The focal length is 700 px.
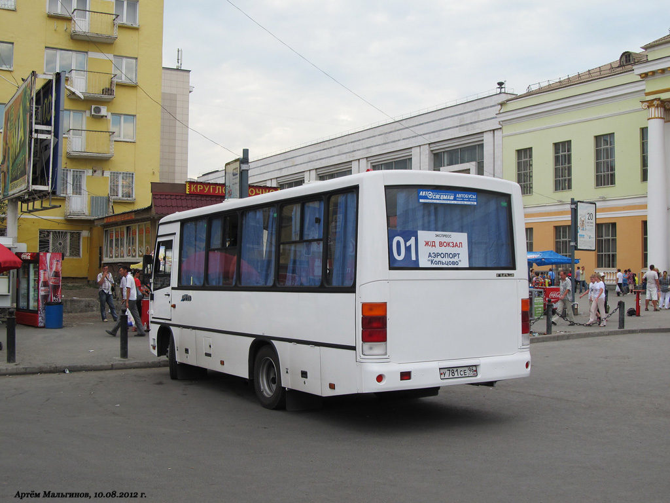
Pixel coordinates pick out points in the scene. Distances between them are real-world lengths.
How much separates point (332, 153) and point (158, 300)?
166ft

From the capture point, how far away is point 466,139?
50.0 metres

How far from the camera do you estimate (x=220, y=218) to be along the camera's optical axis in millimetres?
10289

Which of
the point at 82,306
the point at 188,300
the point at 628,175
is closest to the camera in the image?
the point at 188,300

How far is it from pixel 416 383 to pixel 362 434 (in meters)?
0.84

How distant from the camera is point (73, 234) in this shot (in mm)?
38594

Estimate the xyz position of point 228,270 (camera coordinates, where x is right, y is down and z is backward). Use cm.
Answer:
(-153, 28, -999)

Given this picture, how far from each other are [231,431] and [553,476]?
3.55 meters

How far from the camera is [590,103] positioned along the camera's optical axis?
141ft

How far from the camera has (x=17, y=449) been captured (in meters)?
6.73

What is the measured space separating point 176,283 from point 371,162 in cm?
4713

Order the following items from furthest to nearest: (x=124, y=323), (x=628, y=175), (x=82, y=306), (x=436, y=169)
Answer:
(x=436, y=169) → (x=628, y=175) → (x=82, y=306) → (x=124, y=323)

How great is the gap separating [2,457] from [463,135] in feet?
152

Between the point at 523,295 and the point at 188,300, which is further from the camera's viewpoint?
the point at 188,300

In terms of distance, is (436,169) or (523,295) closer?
(523,295)

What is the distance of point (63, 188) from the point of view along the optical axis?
38.2 metres

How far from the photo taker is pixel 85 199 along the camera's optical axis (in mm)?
38344

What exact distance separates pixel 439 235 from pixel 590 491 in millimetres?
3297

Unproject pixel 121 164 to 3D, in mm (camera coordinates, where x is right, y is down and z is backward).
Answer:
(-12066, -4934, -39344)

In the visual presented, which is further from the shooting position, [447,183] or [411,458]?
[447,183]

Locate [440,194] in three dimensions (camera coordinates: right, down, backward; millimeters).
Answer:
(1206, -646, -7953)

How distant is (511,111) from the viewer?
154 feet

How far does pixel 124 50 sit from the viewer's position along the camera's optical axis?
3928cm
